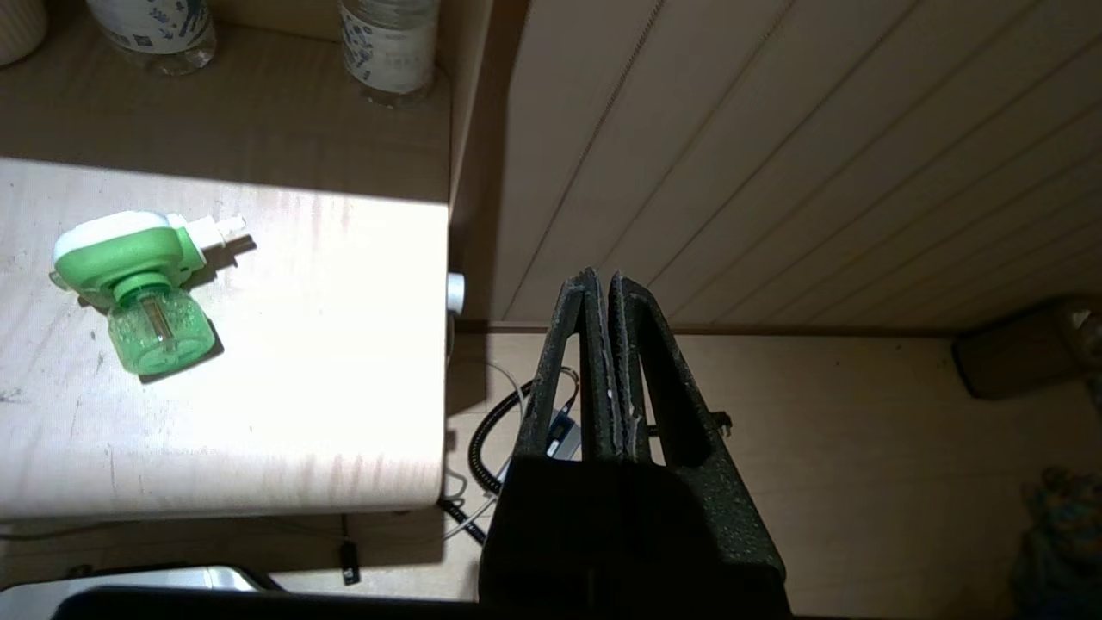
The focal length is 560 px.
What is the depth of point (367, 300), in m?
0.385
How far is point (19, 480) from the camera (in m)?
0.296
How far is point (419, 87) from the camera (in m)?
0.456
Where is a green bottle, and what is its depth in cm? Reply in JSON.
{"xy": [127, 255], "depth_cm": 30.6}
